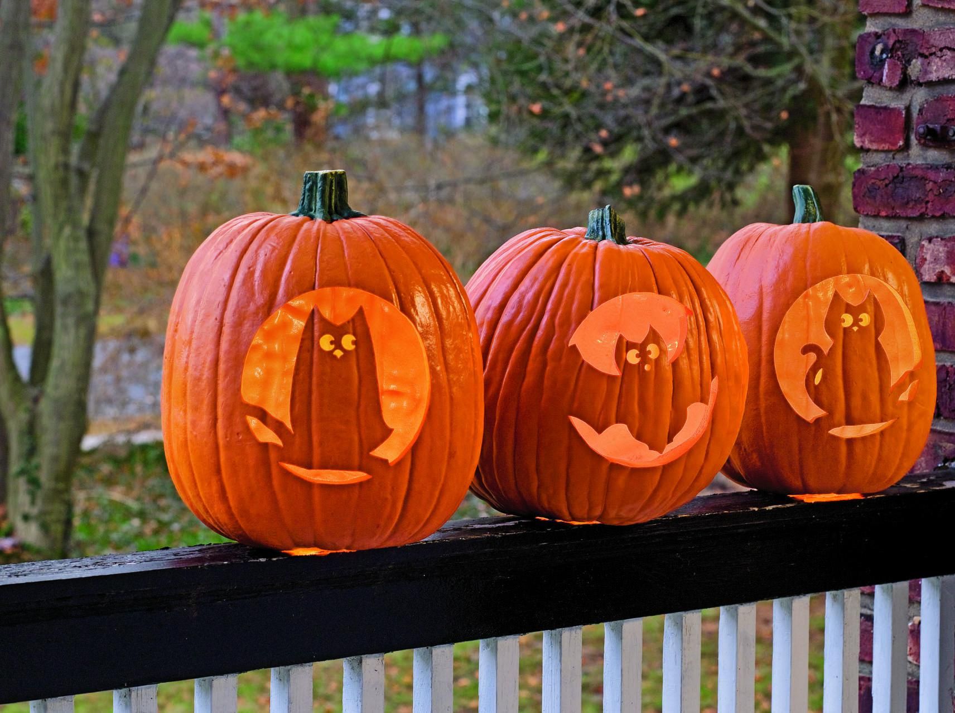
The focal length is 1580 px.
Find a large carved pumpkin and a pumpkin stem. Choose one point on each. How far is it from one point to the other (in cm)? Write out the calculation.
Large carved pumpkin: at (320, 380), depth: about 140.4 cm
Pumpkin stem: at (326, 197), depth: about 149.2 cm
Gap in the image plane: about 17.2 cm
Depth gap = 149.2 - 140.4 = 8.8 cm
Straight-line distance = sqrt(gap in the image plane^2 + depth gap^2) = sqrt(17.2^2 + 8.8^2) = 19.3 cm
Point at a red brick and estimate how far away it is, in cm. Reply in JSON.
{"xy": [886, 54], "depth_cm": 200.3}
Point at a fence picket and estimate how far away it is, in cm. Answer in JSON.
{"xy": [890, 648], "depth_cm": 176.0}
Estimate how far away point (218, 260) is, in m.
1.44
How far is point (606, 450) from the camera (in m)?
1.51
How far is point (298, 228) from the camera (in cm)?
145.2
